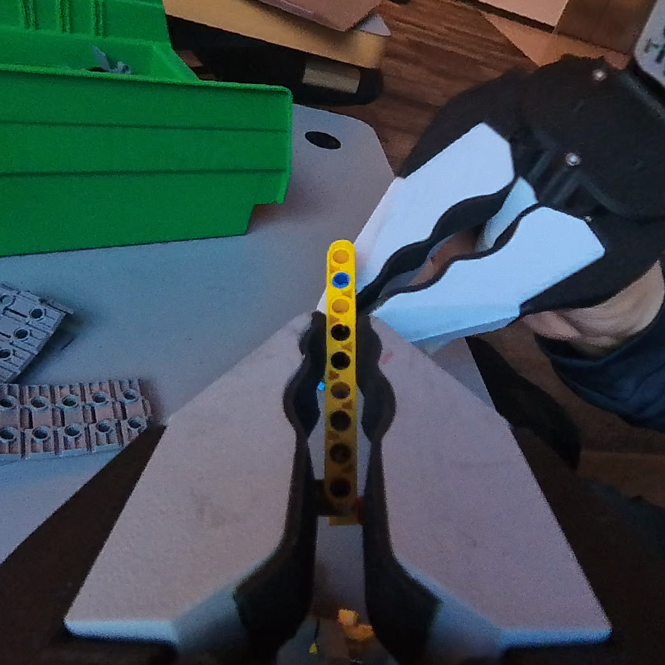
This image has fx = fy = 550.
Along the camera's viewing axis, the spot at pixel (242, 20) is 0.532 m out.
Relative to the camera, the spot at pixel (184, 263) sits at a depth of 0.342 m.
Between the spot at pixel (472, 28) and the spot at pixel (338, 243), the one closer to the camera is the spot at pixel (338, 243).
Of the two, the spot at pixel (660, 466) and the spot at pixel (226, 490), the one nearest the camera is the spot at pixel (226, 490).
The distance from the camera to the spot at pixel (542, 623) is 0.062 m.
